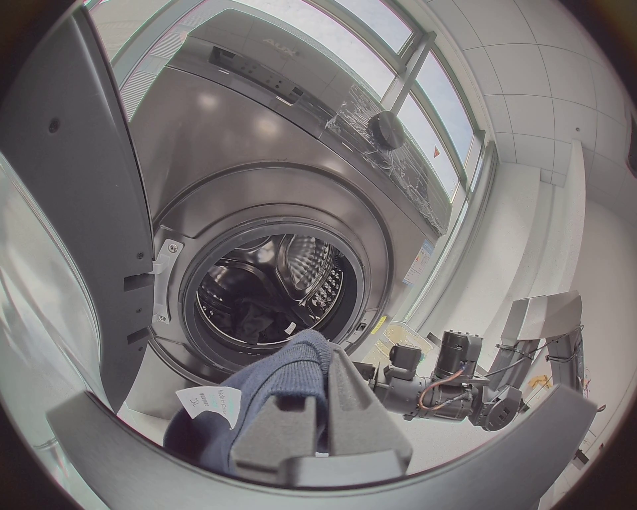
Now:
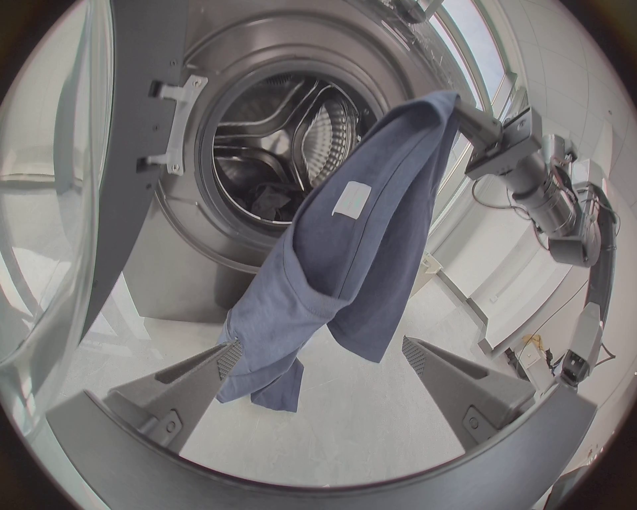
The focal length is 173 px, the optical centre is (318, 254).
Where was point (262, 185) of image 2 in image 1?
[246, 300]
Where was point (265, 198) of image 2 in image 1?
[249, 322]
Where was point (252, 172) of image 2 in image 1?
[239, 276]
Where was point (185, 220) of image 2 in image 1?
[173, 354]
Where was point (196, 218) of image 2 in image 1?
[183, 353]
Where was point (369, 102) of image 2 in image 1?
[342, 251]
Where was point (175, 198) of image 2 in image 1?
[165, 339]
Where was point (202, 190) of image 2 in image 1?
[188, 336]
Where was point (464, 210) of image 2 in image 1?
[449, 274]
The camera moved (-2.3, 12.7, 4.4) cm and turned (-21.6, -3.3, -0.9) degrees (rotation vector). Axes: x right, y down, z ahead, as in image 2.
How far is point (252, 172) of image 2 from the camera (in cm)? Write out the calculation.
Match in image 1: (239, 276)
Lens distortion: too large to triangulate
Depth by eye ~ 47.7 cm
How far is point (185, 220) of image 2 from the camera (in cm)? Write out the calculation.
Match in image 1: (173, 354)
Lens distortion: too large to triangulate
Depth by eye ~ 23.1 cm
